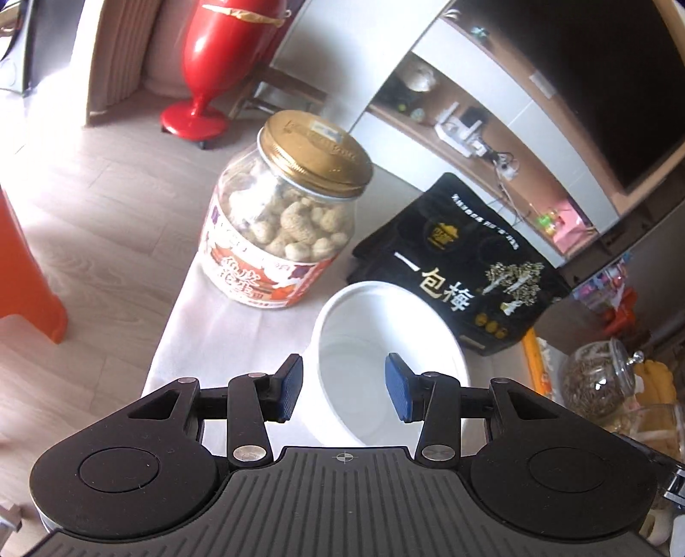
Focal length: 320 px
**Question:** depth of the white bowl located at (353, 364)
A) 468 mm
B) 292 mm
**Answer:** B) 292 mm

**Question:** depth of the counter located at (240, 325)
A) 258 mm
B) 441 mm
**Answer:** A) 258 mm

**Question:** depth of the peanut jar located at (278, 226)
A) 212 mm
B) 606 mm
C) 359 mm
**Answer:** A) 212 mm

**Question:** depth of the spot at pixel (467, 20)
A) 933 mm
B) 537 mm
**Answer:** A) 933 mm

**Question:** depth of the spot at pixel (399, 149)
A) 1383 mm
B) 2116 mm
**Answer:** A) 1383 mm

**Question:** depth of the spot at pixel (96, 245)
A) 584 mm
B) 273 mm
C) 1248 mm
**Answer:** A) 584 mm

